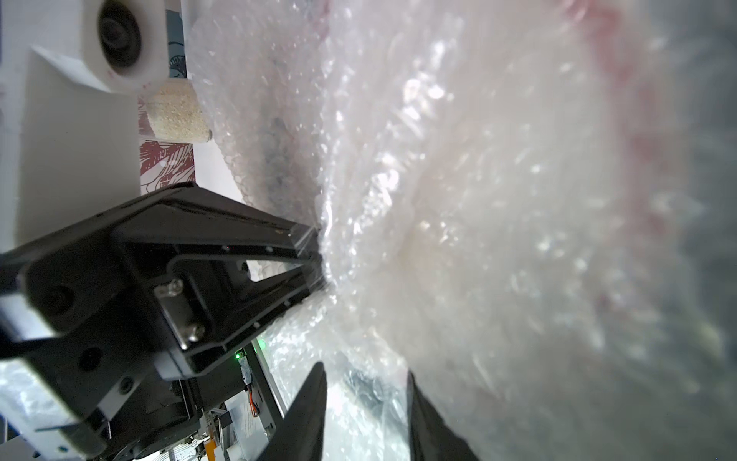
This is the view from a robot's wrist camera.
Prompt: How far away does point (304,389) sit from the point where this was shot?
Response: about 7.9 centimetres

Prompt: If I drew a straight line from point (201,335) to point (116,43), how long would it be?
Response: about 9.7 centimetres

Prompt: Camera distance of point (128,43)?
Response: about 8.2 centimetres

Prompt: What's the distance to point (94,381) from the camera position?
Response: about 8.3 centimetres

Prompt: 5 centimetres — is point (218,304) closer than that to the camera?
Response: no

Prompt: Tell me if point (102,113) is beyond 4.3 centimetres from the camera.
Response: yes

